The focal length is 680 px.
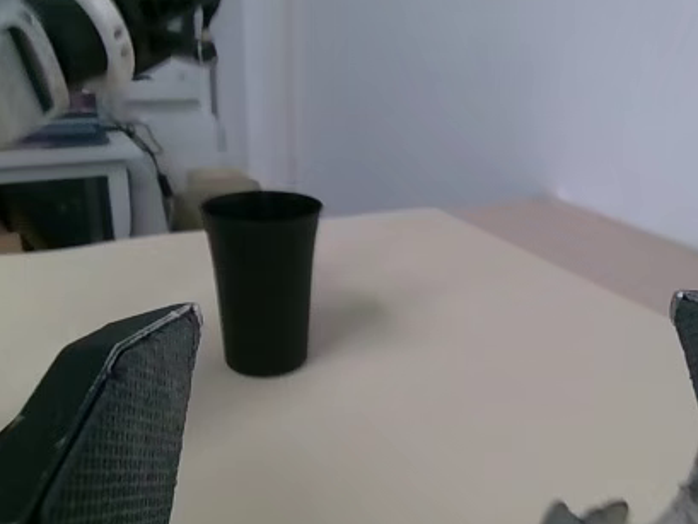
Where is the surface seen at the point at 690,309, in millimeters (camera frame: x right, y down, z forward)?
(49, 7, 94)

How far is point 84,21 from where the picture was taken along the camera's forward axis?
13.31 inches

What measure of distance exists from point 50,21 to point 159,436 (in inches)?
12.03

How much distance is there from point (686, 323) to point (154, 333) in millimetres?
74

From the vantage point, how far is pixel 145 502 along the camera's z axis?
7.8 centimetres

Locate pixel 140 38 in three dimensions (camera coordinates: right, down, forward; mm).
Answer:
(-110, -118, 363)

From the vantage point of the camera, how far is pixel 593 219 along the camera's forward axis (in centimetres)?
82.1

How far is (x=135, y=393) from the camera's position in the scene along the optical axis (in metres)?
0.076

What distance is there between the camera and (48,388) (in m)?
0.070

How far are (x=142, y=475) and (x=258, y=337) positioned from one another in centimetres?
37.4

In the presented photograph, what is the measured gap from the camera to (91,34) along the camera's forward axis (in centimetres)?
34.1

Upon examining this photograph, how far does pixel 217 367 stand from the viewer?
0.468m

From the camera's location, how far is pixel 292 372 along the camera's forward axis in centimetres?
46.4

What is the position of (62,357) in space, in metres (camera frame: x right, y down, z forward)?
(-0.031, 0.011, 0.074)

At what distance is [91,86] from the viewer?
358 millimetres
